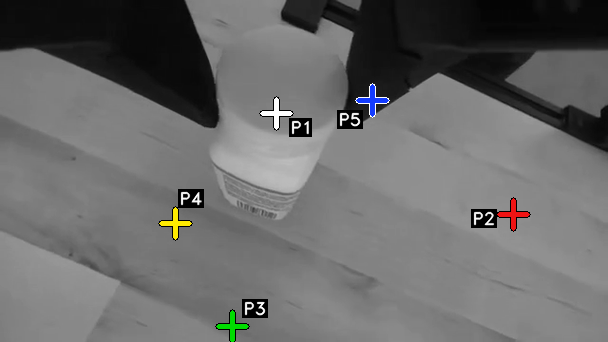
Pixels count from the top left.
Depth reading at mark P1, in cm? 8.5 cm
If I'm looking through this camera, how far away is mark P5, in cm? 8.1 cm
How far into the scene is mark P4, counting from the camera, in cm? 14.7 cm
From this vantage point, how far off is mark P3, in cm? 13.7 cm
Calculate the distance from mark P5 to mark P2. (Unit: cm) 15.9 cm
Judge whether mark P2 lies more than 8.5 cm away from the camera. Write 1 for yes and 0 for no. 1
